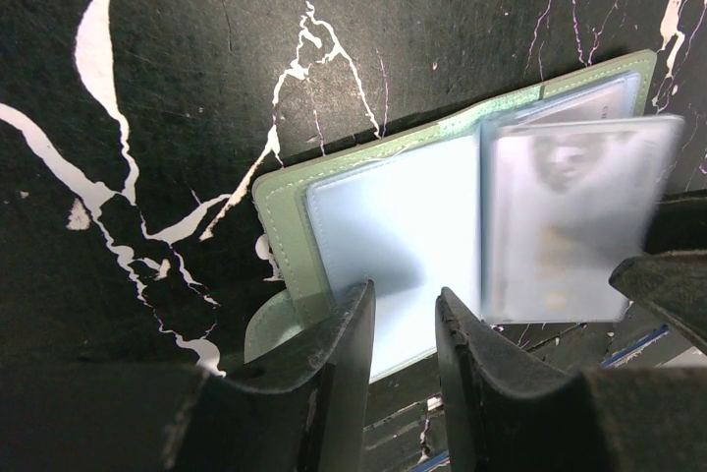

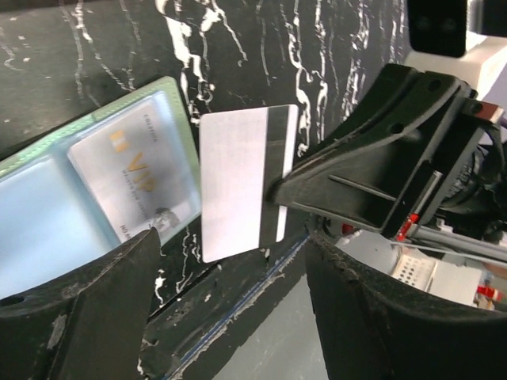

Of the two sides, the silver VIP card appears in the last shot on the left.
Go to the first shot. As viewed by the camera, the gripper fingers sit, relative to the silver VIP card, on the left.
